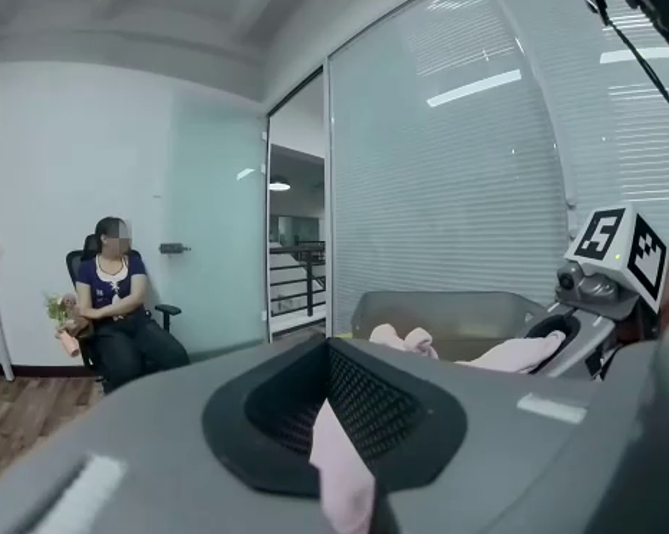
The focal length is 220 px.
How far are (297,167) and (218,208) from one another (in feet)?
3.212

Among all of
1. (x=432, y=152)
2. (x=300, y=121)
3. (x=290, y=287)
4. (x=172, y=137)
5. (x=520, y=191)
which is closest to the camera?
(x=520, y=191)

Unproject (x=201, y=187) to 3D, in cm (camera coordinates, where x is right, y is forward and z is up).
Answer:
(-112.6, 156.3, 64.7)

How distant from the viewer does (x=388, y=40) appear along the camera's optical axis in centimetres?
81.4

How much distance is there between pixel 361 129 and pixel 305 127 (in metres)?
1.408

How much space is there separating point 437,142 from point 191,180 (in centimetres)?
180.2

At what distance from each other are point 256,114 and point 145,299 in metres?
1.927

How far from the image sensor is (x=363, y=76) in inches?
38.47

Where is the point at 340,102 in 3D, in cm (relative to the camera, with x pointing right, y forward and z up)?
(5.0, 112.4, 102.6)

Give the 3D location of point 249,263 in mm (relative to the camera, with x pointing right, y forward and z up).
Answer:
(-792, 1937, 21)

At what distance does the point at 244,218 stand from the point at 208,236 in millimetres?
363

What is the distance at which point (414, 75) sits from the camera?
0.779 m

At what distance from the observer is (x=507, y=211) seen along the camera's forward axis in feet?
2.141

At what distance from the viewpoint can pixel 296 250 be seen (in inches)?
88.06

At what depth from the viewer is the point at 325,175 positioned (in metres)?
1.296

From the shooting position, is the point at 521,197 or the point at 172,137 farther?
the point at 172,137

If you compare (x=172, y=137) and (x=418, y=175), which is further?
(x=172, y=137)

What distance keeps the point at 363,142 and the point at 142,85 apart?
1.954 metres

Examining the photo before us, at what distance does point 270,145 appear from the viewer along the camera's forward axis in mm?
2000

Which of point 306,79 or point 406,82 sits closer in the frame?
point 406,82

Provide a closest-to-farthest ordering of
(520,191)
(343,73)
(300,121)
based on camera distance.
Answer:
(520,191)
(343,73)
(300,121)

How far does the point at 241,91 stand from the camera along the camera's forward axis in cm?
166.9

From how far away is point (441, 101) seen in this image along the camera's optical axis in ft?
2.391
